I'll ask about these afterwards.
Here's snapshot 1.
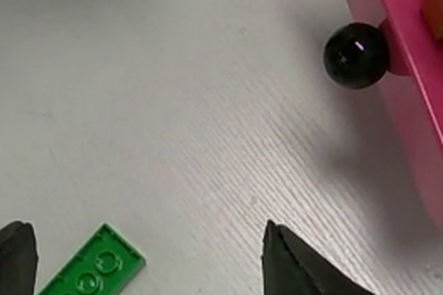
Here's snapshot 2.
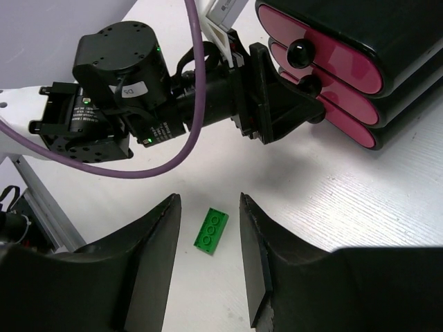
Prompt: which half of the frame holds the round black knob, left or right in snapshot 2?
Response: right

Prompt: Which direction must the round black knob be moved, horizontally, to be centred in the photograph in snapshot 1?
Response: left

